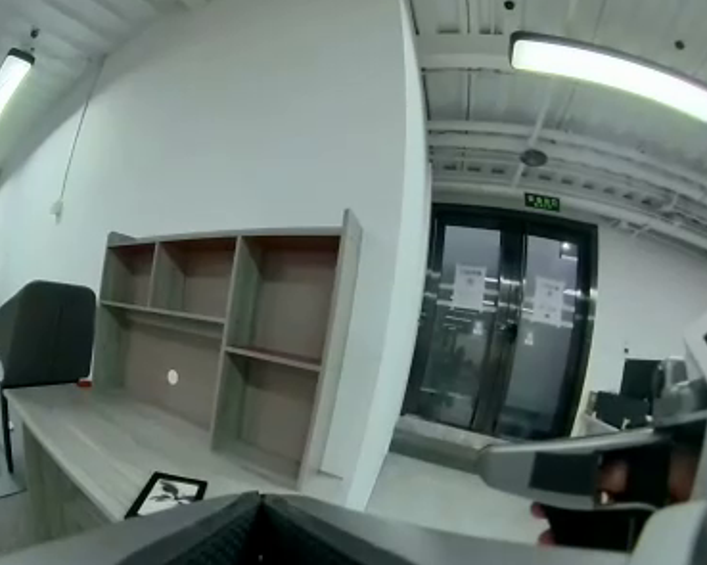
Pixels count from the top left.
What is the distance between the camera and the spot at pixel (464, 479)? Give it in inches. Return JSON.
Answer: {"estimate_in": 96.2}
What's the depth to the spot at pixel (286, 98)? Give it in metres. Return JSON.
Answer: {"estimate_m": 0.879}
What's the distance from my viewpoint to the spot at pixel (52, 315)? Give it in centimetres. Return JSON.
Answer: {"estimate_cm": 66.3}
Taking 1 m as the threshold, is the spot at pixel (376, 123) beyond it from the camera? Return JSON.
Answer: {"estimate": false}
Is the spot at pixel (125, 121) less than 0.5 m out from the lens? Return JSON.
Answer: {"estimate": false}
